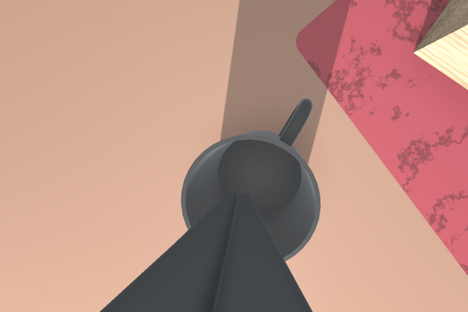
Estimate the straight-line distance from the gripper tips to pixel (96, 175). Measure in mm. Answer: 207
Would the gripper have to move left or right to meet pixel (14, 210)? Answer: left
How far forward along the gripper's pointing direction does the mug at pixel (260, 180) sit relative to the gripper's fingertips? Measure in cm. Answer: 9.7
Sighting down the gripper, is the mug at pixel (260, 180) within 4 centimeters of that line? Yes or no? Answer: No.
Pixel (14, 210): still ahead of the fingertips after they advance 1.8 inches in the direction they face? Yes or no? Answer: Yes.
